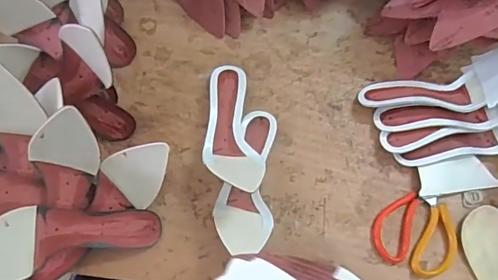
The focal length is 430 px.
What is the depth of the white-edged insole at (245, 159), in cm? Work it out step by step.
Opposite edges: (218, 67), (245, 191)
True span ≈ 18.2 cm
Span in pixels = √((245 - 218)² + (191 - 67)²) = 127 px
Depth = focal length · true span / span in pixels = 430 · 18.2 / 127 = 61.6 cm
